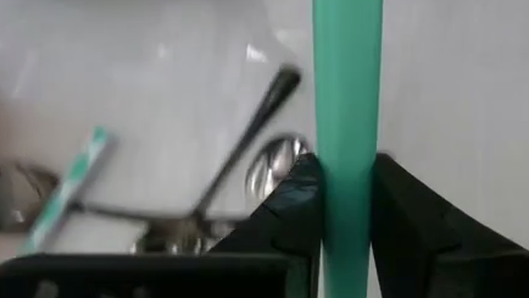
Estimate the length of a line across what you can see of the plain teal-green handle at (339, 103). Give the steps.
Physical size: about 1.4 cm
Edges: (316, 103), (377, 103)
Apparent size = 377 - 316 = 61 px
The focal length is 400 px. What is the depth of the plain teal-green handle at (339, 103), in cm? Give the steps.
Distance from the camera = focal length * physical size / apparent size = 400 * 1.4 / 61 = 9.2 cm
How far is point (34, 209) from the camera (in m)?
0.239
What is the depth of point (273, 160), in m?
0.252
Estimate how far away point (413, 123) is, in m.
0.260
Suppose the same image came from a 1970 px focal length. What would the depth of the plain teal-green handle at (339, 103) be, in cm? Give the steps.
Distance from the camera = focal length * physical size / apparent size = 1970 * 1.4 / 61 = 45.2 cm
